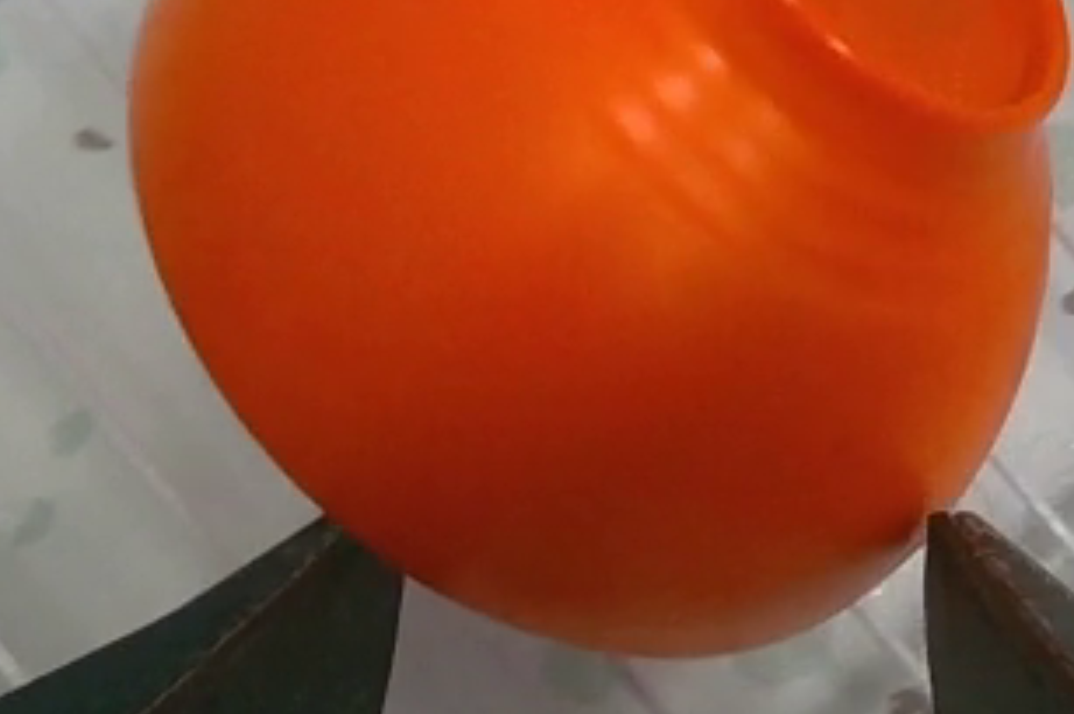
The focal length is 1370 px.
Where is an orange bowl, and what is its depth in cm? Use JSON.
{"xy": [592, 89], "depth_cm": 11.6}
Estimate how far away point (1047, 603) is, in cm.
11.4
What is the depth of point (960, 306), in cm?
13.5
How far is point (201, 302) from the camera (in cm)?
12.2
